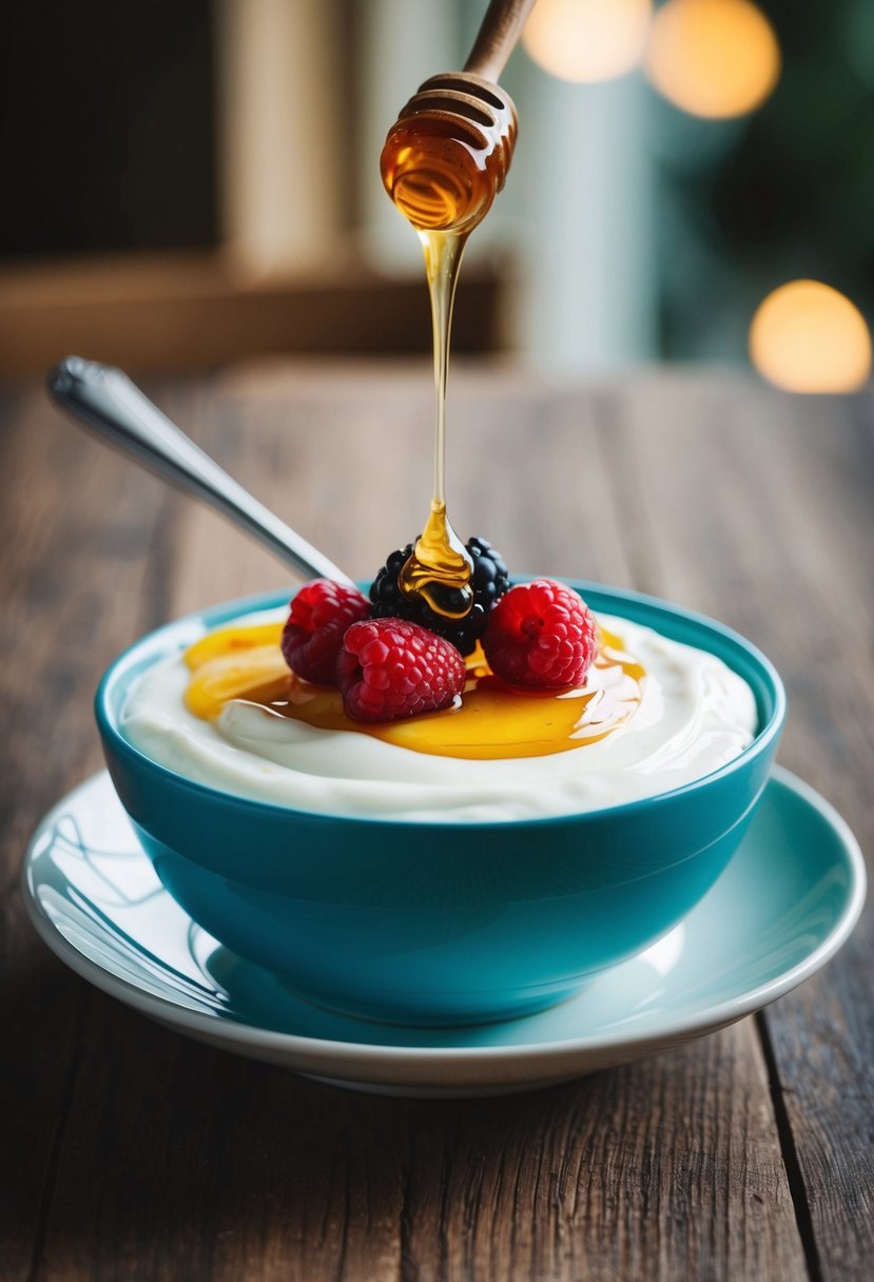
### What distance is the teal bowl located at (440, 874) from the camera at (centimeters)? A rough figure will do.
approx. 39 cm

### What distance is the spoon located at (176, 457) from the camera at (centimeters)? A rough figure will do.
approx. 51 cm

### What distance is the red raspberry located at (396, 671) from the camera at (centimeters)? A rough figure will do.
approx. 41 cm

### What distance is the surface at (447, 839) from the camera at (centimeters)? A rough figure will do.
approx. 38 cm

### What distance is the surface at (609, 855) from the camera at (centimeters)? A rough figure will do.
approx. 39 cm

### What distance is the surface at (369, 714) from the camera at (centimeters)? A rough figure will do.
approx. 42 cm

